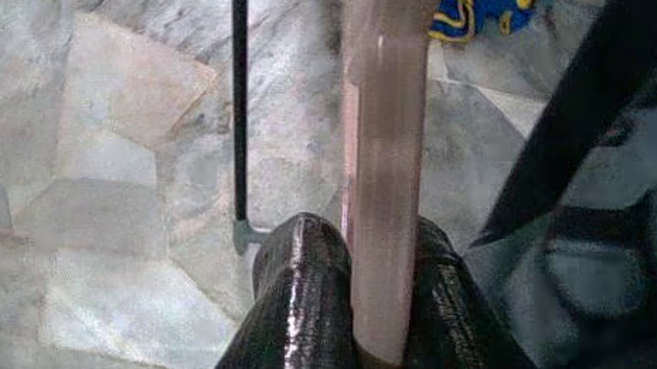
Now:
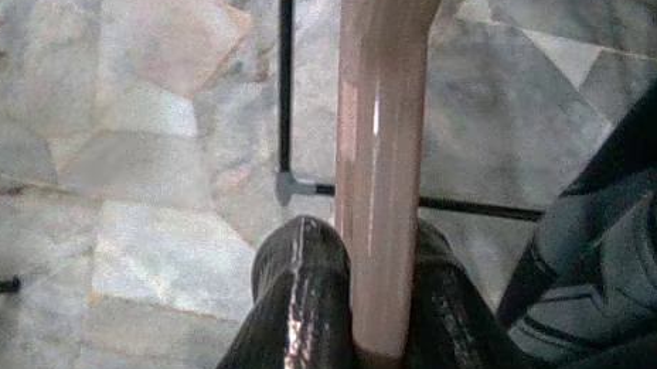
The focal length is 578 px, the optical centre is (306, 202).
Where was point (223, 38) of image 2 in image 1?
[187, 91]
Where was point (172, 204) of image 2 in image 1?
[127, 252]
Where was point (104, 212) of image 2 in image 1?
[57, 260]
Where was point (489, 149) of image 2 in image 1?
[444, 200]
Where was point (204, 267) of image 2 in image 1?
[157, 317]
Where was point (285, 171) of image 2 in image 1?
[241, 220]
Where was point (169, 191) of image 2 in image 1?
[125, 239]
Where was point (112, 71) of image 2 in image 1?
[75, 120]
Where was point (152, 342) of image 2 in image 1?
out of view
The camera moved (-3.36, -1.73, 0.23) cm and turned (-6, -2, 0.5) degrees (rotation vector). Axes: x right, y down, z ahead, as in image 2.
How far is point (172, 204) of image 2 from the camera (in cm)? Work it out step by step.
Same point in image 1: (127, 252)
Lens distortion: small
With the camera's turn undone = (127, 252) rotated by (6, 2, -0.5) degrees = (150, 193)
Disparity in x = 150 − 172 = -22 px
Pixels from centre = 150 − 306 = -156 px
Depth = (focal length × move right − pixels from centre × move ahead) ÷ disparity = (578 × (-3.36) − (-156) × 0.23) ÷ (-22) = (-1942.08 − (-35.88)) ÷ (-22) = -1906.2 ÷ (-22) = 86.6 cm
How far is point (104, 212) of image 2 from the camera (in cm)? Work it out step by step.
Same point in image 1: (57, 260)
Lens distortion: small
With the camera's turn undone = (57, 260) rotated by (6, 2, -0.5) degrees = (82, 201)
Disparity in x = 82 − 104 = -22 px
Pixels from centre = 82 − 306 = -224 px
Depth = (focal length × move right − pixels from centre × move ahead) ÷ disparity = (578 × (-3.36) − (-224) × 0.23) ÷ (-22) = (-1942.08 − (-51.52)) ÷ (-22) = -1890.56 ÷ (-22) = 85.9 cm
